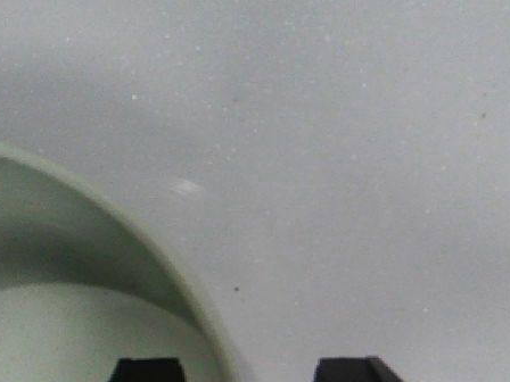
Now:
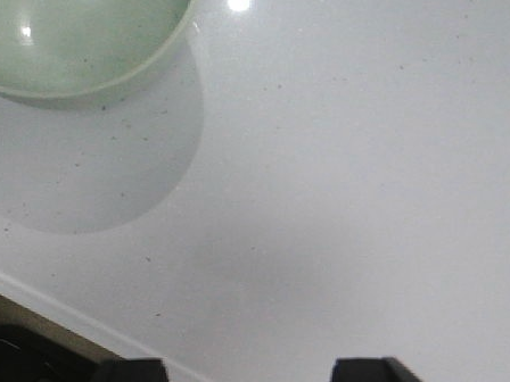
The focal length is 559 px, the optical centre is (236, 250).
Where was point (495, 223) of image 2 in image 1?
out of view
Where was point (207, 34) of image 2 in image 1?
[283, 357]
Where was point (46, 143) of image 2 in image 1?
out of view
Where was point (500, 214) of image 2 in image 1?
out of view
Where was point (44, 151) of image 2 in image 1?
out of view
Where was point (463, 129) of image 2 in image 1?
out of view
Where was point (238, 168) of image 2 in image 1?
out of view
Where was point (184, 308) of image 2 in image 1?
out of view
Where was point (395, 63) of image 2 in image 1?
out of view
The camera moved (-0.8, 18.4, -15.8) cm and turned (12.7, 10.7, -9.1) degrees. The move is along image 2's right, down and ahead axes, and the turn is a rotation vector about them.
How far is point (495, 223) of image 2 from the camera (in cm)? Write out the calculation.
Same point in image 1: out of view, so can't triangulate
Depth ≈ 29.8 cm
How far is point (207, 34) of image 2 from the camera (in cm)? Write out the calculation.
Same point in image 1: (283, 357)
Lens distortion: small
With the camera's turn undone = (283, 357) rotated by (-12.7, -10.7, 9.1) degrees = (149, 492)
Parallax in y = 492 - 34 = 458 px
Pixels from centre = 492 - 250 = 242 px
Depth = (focal length × move down - pixels from centre × move ahead) / parallax = (559 × 18.4 - 242 × (-15.8)) / 458 = (10285.6 - (-3823.6)) / 458 = 14109.2 / 458 = 30.8 cm
